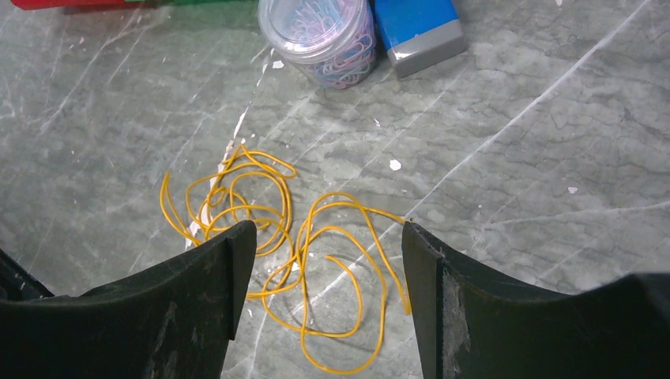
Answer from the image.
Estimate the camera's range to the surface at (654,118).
6.9 in.
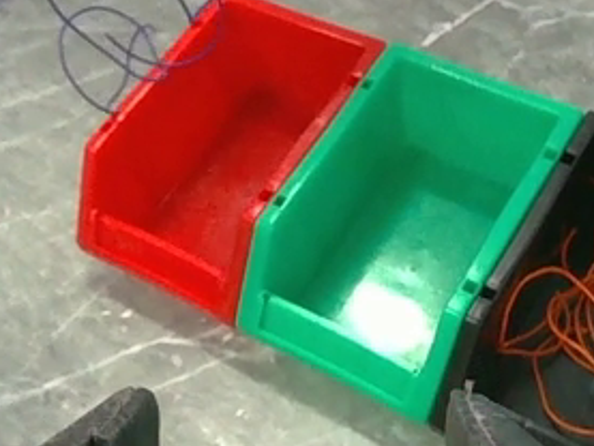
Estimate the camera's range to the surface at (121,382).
21.3 in.
